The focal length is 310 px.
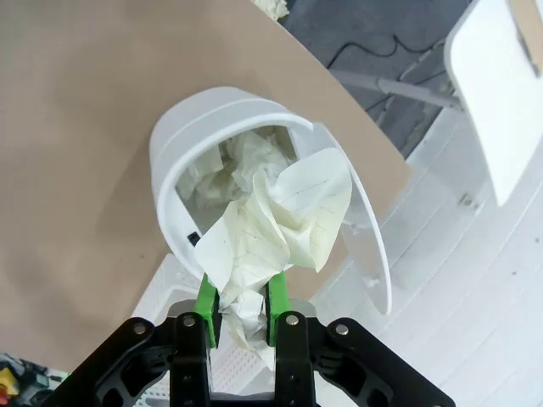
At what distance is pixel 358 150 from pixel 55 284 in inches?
17.17

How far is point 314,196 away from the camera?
0.423ft

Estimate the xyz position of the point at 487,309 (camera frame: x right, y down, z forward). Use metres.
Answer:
(0.893, 0.406, 1.017)

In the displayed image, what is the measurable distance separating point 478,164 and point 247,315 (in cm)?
160.4

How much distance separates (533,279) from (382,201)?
41.26 inches

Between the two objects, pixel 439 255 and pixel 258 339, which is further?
pixel 439 255

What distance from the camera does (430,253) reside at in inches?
51.49

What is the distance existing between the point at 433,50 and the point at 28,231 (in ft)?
6.319

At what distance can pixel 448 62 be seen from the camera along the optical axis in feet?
1.315

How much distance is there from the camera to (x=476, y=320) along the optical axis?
1030 mm

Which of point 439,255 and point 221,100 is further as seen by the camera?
point 439,255

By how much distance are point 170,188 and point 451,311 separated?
1328 mm

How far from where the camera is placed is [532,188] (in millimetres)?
1050

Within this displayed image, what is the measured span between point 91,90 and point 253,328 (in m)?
0.255

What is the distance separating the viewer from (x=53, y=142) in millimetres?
244

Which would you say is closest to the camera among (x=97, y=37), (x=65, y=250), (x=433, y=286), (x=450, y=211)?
(x=97, y=37)

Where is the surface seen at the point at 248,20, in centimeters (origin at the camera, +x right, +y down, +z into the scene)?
(-2.4, -18.9, 26.6)

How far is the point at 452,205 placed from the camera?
132.5 cm

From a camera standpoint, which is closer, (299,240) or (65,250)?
(299,240)

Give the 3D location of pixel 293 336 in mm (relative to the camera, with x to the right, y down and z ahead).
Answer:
(7, 41, 97)

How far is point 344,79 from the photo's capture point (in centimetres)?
103.8

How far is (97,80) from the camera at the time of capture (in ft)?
0.780

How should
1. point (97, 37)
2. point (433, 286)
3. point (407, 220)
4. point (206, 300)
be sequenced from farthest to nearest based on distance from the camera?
point (407, 220)
point (433, 286)
point (97, 37)
point (206, 300)
